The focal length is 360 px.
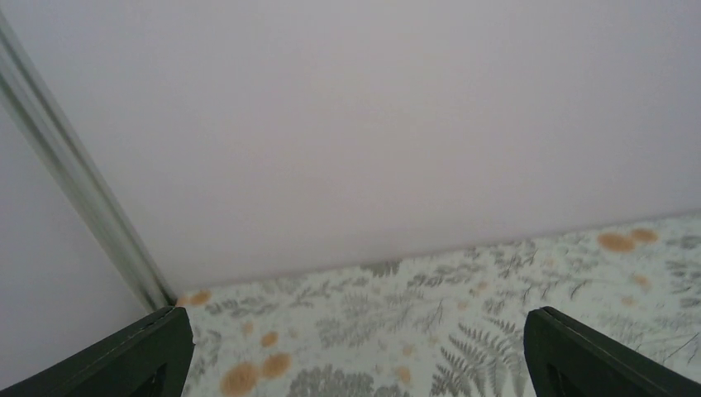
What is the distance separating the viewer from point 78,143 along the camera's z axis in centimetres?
39.6

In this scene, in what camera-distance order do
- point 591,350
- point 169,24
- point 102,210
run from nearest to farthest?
point 591,350 < point 169,24 < point 102,210

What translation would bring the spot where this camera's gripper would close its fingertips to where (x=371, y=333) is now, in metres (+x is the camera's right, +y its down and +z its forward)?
(0.021, 0.122, 0.315)

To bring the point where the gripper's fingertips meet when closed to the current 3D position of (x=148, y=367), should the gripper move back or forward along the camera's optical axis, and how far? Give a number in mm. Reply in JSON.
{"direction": "back", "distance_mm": 18}

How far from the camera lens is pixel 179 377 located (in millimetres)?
90

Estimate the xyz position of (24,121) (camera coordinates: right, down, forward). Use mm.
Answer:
(-330, -76, 356)

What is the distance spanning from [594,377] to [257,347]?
411mm

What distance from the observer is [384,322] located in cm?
42.1

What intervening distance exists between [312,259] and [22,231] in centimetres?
31.5

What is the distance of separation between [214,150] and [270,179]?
0.072 meters

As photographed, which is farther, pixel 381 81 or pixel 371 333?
pixel 371 333

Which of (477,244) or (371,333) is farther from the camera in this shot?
(477,244)

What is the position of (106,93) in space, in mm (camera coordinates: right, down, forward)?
(-259, -109, 373)

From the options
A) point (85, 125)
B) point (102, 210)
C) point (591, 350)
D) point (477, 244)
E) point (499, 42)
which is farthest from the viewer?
point (477, 244)

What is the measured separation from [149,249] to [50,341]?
0.510 ft

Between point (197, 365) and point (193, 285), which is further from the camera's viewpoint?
point (193, 285)

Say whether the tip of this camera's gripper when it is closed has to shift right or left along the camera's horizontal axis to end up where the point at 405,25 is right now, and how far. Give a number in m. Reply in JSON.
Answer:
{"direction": "right", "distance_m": 0.051}

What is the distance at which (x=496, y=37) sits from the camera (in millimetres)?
360

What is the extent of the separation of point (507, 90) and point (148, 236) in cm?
48.2

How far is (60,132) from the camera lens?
1.250ft

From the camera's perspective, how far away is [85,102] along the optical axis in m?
0.377

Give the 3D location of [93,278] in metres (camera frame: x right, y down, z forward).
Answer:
(-0.303, 0.095, 0.416)

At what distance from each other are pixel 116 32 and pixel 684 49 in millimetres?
579

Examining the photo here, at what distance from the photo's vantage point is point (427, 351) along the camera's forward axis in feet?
1.247

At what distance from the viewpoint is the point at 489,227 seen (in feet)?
1.612

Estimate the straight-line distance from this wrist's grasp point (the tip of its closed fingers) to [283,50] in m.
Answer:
0.328

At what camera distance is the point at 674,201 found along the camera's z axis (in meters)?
0.481
